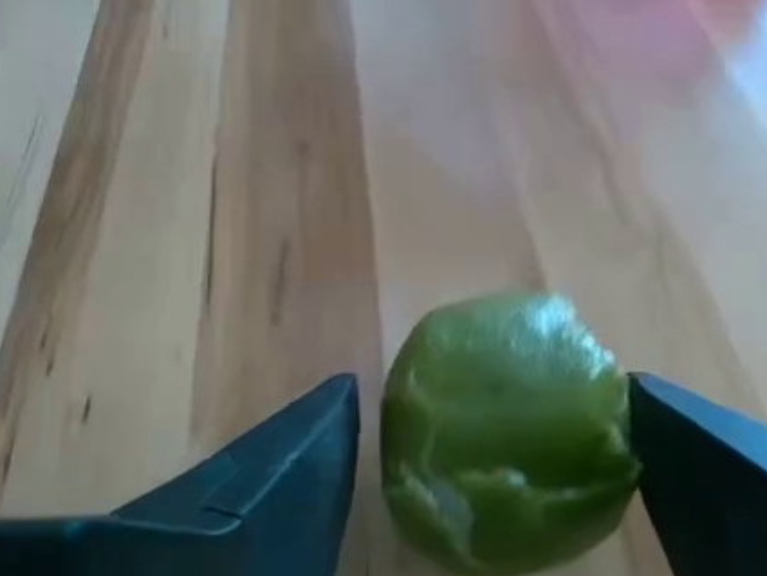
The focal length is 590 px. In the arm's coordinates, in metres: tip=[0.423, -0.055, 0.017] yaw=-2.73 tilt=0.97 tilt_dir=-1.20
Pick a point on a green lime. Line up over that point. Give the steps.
Green lime: pixel (509, 430)
Spot straight below the gripper: (504, 397)
Offset right in the image ≈ -0.002 m
Offset up in the image ≈ -0.012 m
Image right, in the arm's axes = (cos(yaw), sin(yaw)) = (cos(-2.73), sin(-2.73)) = (-0.916, -0.400)
Image up, in the arm's axes = (-sin(yaw), cos(yaw)) = (0.400, -0.916)
Move = offset right × image right + offset up × image up = -0.002 × (-0.916, -0.400) + (-0.012) × (0.400, -0.916) = (-0.003, 0.012) m
Target = tip + move = (0.423, -0.055) + (-0.003, 0.012) = (0.420, -0.043) m
Length of the move = √((-0.003)² + 0.012²) = 0.012 m
Lined up before the move (within 0.02 m)? 0.012 < 0.02, so yes
